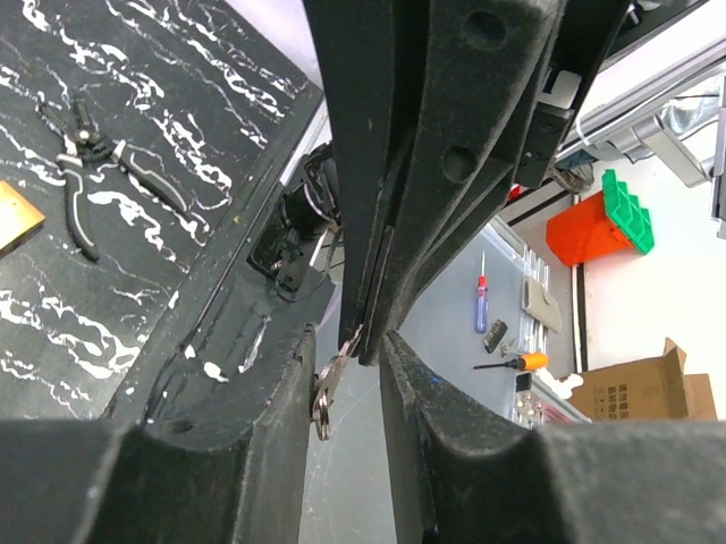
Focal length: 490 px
Now find how far pixel column 261, row 456 is from pixel column 342, row 252. In cm, please. Answer in a sentence. Answer: I'd say 59.2 cm.
What's the depth to pixel column 261, row 456 in cm? Tell me briefly. Answer: Maybe 6.4 cm.
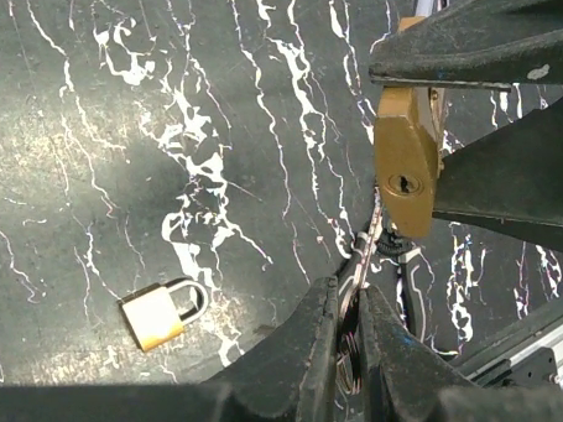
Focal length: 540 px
Now find how far pixel column 177, row 150 is from pixel column 121, row 324. In cm, please. Answer in a sentence. Answer: I'd say 12.8 cm.
What's the depth to pixel column 451, row 374 in cm? Tell me briefly. Answer: Maybe 8.2 cm.
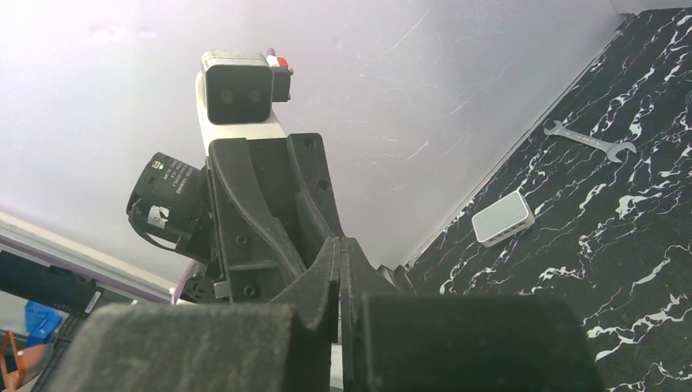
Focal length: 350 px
Now find how far pixel column 481, row 221 is from pixel column 352, row 194. In cm, please. Answer in a sentence. Answer: I'd say 27.0 cm.
What's the depth to pixel column 481, row 221 in cm? Tell me briefly. Answer: Maybe 68.0 cm.
